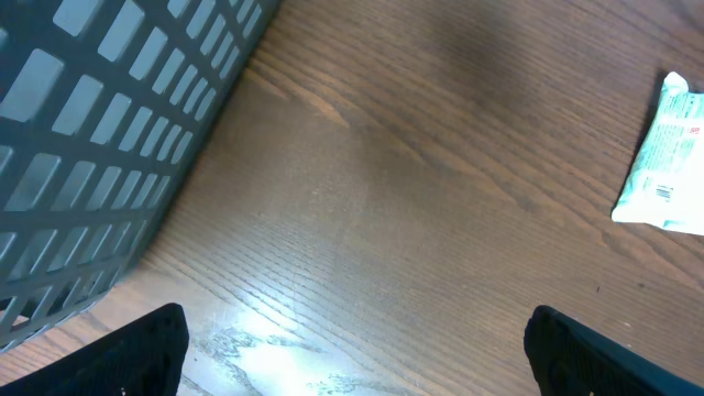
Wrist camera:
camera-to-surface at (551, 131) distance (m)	0.32
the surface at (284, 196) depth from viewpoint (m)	0.31
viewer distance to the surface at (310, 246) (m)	0.31
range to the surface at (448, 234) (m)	0.31
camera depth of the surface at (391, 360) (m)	0.31
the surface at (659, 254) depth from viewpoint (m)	0.31
